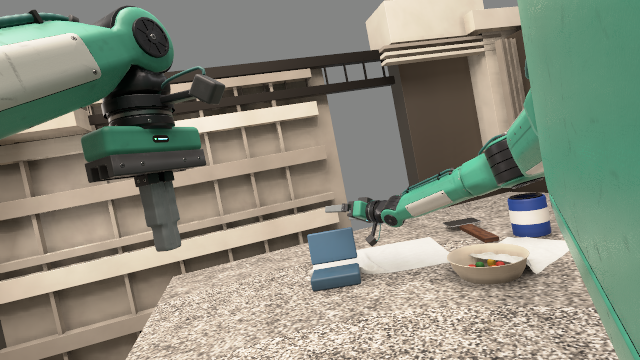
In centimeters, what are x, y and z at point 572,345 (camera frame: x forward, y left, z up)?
(56.6, -41.4, -27.1)

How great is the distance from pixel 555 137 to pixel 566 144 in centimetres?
3.6

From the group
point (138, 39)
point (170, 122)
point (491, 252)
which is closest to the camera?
point (138, 39)

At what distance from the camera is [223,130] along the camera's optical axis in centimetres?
190.8

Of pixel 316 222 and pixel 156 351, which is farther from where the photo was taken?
pixel 316 222

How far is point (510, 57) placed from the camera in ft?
7.129

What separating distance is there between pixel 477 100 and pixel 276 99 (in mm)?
1369

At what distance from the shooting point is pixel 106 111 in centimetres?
34.5

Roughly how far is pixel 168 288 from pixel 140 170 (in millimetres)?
1215

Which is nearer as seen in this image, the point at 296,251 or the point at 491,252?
the point at 491,252

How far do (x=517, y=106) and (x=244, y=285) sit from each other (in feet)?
6.407

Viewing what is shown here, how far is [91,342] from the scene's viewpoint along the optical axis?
1690 millimetres

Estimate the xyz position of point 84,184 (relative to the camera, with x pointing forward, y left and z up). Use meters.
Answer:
(1.768, 1.206, -0.023)

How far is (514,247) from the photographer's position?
941mm

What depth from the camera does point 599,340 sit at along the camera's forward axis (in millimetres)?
565

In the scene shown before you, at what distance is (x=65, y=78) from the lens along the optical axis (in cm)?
27.8

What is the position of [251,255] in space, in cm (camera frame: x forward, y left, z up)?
(198.4, 39.4, -43.4)

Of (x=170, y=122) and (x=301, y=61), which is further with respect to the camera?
(x=301, y=61)

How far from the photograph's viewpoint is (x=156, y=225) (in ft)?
1.194

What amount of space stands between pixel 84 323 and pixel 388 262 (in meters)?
1.616

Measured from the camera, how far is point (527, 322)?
0.657m

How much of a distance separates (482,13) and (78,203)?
249.2 cm

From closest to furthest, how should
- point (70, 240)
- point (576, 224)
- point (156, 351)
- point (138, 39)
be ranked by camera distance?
point (576, 224) < point (138, 39) < point (156, 351) < point (70, 240)
